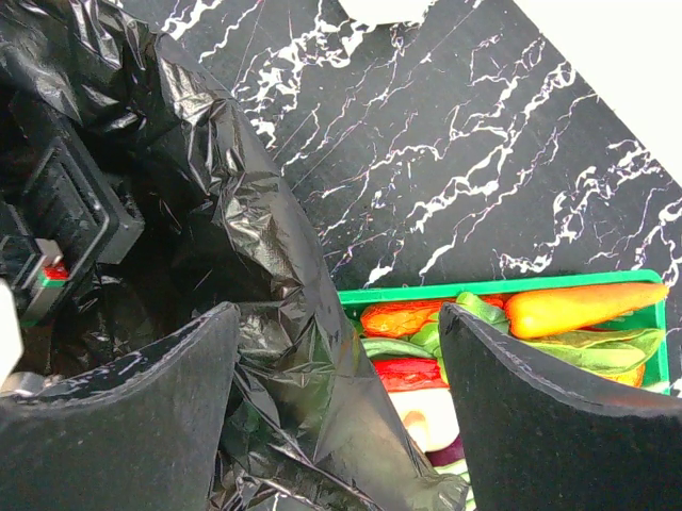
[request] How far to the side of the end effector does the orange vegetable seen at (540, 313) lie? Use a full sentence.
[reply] Measured sideways from the fingers, the position of the orange vegetable seen at (540, 313) is 18.9 cm right.
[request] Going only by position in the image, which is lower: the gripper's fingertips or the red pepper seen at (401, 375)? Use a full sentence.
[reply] The red pepper seen at (401, 375) is lower in the image.
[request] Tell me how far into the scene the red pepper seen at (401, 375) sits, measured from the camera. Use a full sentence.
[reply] Along the camera's viewing axis, the red pepper seen at (401, 375) is 39.2 cm out.
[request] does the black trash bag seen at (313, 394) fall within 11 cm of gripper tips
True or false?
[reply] True
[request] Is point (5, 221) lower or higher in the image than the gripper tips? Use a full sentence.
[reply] In the image, point (5, 221) appears higher than the gripper tips.
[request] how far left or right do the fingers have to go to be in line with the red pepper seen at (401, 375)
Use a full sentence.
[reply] Taken left-right from the claw, the red pepper seen at (401, 375) is located 5.5 cm right.
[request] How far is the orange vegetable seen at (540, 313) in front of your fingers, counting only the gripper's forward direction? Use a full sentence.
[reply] The gripper's remaining advance to be level with the orange vegetable seen at (540, 313) is 13.4 cm.
